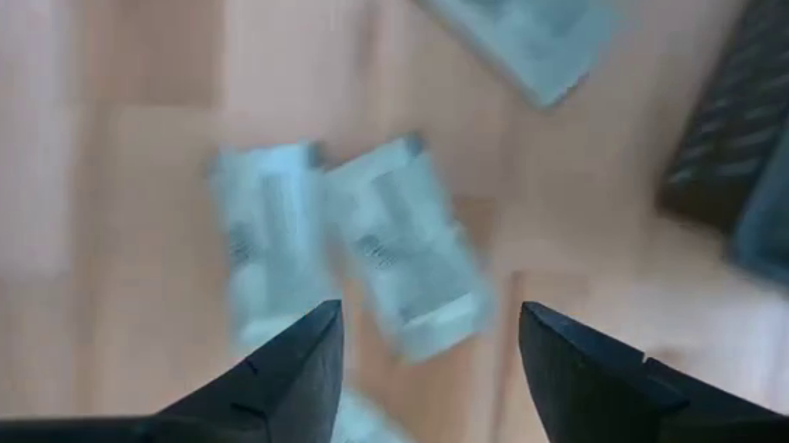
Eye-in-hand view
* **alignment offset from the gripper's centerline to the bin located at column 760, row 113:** 69 millimeters to the right; 47 millimeters up
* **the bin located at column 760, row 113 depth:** 99 millimeters
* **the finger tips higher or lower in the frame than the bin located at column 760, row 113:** lower
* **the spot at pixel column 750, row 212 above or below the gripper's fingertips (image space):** above
